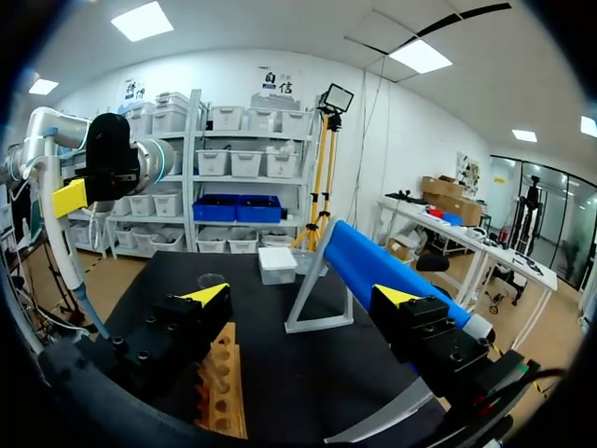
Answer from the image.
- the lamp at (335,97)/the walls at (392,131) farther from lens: the walls
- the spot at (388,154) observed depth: 2.6 m
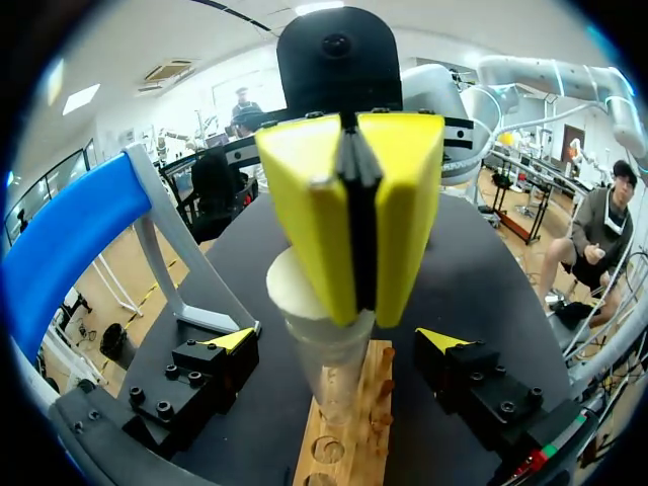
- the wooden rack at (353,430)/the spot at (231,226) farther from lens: the spot at (231,226)
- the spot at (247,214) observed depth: 0.6 m
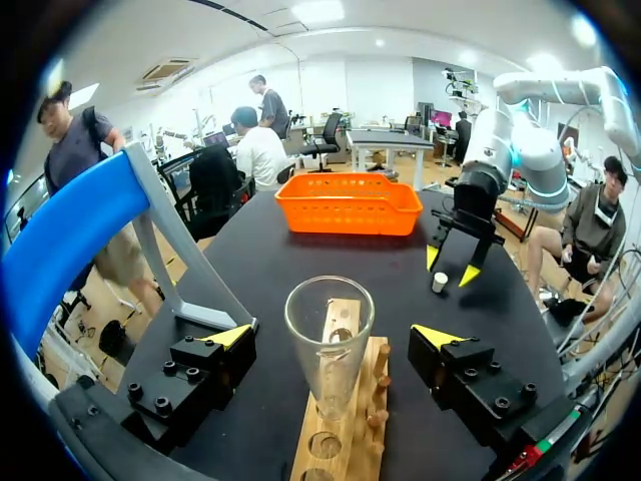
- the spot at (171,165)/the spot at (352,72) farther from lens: the spot at (352,72)
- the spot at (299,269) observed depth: 0.4 m
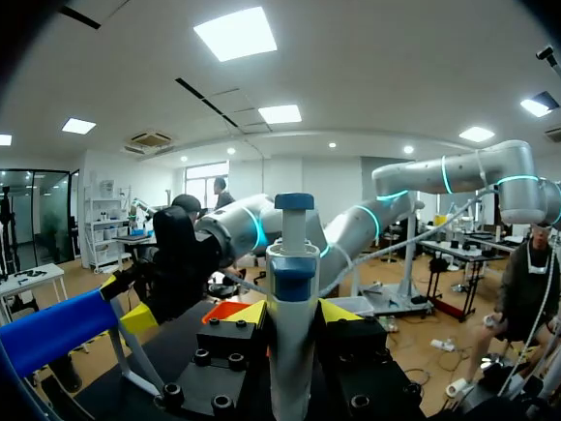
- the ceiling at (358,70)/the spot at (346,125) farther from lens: the spot at (346,125)
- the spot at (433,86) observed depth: 1.6 m
